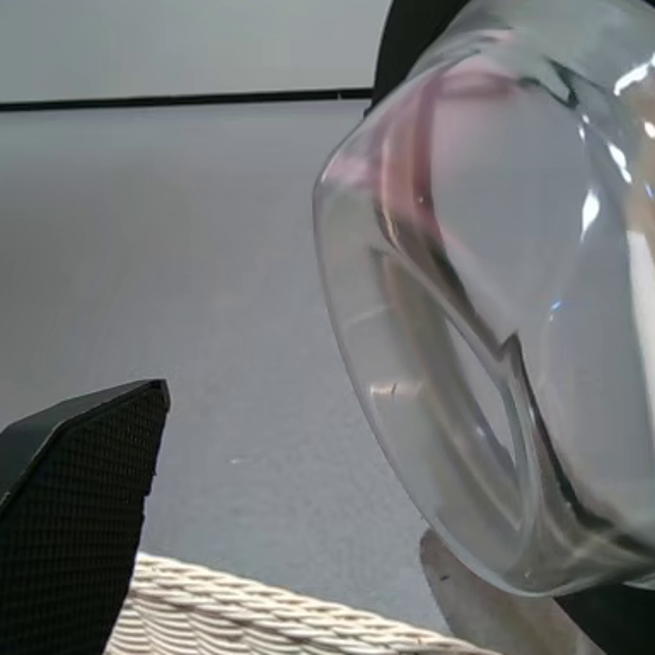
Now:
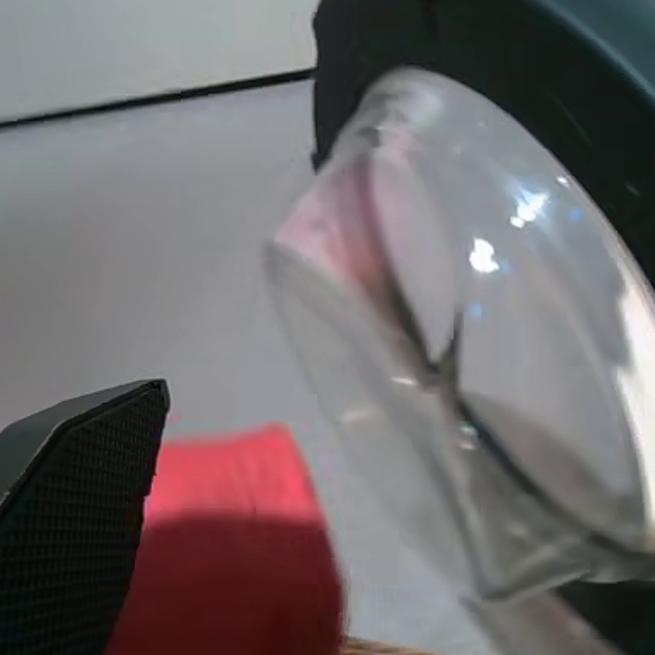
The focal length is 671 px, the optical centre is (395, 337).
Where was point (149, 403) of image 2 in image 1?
on the gripper
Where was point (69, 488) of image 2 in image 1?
on the gripper
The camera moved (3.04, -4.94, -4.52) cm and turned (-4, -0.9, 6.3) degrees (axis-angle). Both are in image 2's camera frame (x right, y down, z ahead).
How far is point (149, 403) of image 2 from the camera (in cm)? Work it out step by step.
In image 1: it moves with the camera, so can't triangulate
Estimated depth ≈ 10.0 cm
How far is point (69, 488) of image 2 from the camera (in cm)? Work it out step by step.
In image 1: it moves with the camera, so can't triangulate
Estimated depth ≈ 7.7 cm
